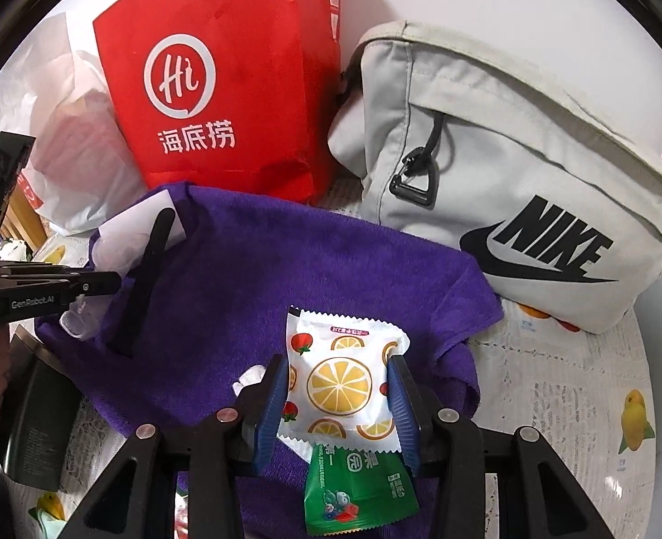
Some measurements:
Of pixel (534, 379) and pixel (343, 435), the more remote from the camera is pixel (534, 379).
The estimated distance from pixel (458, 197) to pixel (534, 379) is 0.146 meters.
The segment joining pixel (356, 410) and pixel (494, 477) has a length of 0.114 meters.
